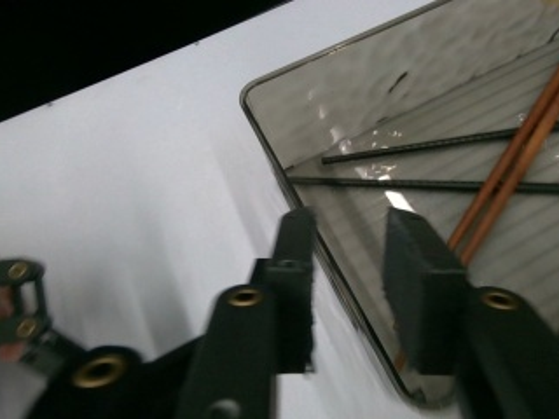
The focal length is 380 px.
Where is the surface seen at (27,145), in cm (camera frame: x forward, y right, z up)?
(30.4, -19.1, 4.8)

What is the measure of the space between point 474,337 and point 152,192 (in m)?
0.23

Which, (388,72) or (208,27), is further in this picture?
(208,27)

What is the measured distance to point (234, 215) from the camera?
0.24m

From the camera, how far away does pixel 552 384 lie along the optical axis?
47mm

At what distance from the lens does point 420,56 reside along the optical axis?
0.21m

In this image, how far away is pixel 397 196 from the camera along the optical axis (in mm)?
222

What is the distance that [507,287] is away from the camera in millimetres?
188

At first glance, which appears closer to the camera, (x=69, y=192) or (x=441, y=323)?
(x=441, y=323)

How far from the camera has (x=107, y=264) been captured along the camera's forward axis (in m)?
0.24

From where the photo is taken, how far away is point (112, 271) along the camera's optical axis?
0.24 metres

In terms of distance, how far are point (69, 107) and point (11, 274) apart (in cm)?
20.5

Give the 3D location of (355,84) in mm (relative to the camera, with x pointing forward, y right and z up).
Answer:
(211, 43, 70)

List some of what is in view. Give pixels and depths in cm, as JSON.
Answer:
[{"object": "brown chopsticks", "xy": [528, 145], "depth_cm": 20.8}]

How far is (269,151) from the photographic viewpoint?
163mm

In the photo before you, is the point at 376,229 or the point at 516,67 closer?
the point at 376,229

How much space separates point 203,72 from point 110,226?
13.8 centimetres

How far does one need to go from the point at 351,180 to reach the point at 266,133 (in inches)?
2.34
